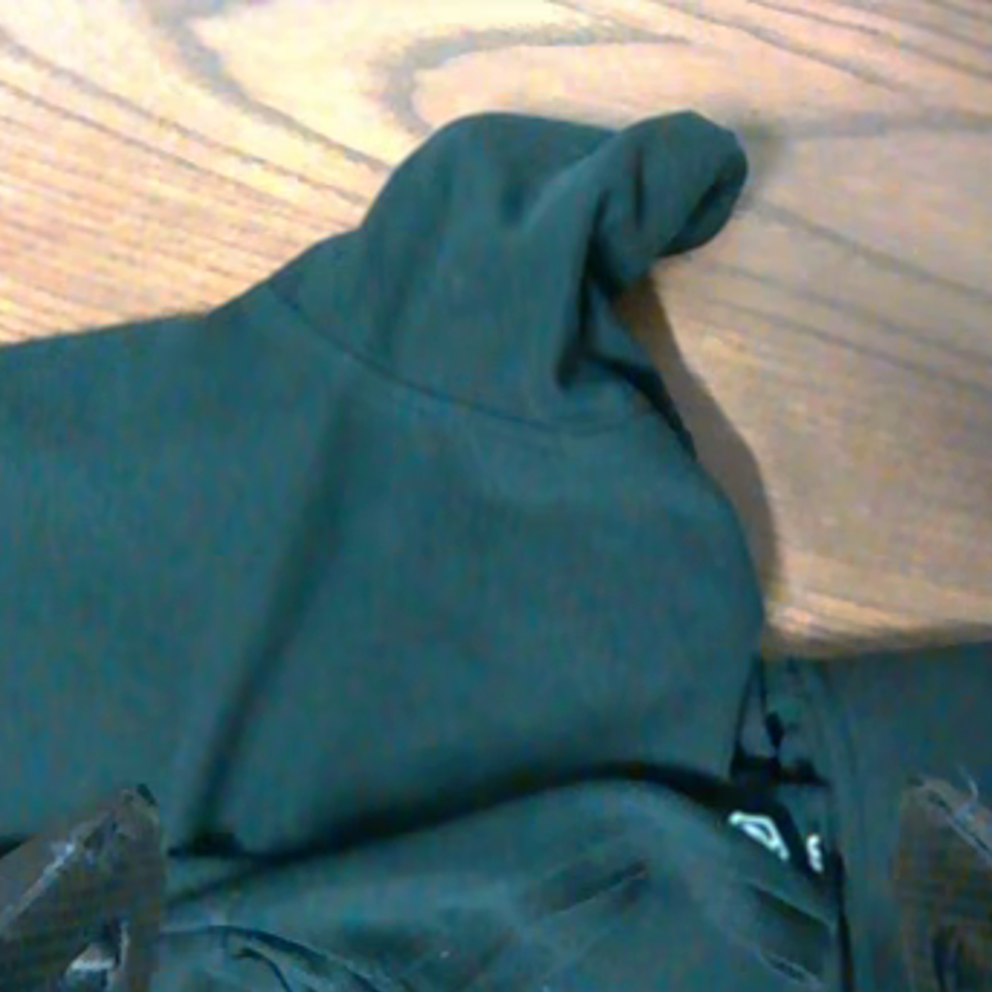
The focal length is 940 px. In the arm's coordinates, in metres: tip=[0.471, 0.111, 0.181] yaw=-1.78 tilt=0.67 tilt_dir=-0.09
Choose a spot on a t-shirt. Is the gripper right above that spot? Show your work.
T-shirt: at (281, 553)
Going straight down, the gripper lands at: (584, 782)
Error right in the image ≈ -0.097 m
Error up in the image ≈ 0.069 m
Image right, in the arm's axes = (cos(yaw), sin(yaw)) = (cos(-1.78), sin(-1.78)) = (-0.208, -0.978)
Image up, in the arm's axes = (-sin(yaw), cos(yaw)) = (0.978, -0.208)
Move = error right × image right + error up × image up = -0.097 × (-0.208, -0.978) + 0.069 × (0.978, -0.208) = (0.088, 0.081) m
Target = tip + move = (0.471, 0.111) + (0.088, 0.081) = (0.559, 0.192) m
Distance to move = √(0.088² + 0.081²) = 0.120 m
Lined up (within 0.02 m)? 0.120 ≥ 0.02, so no
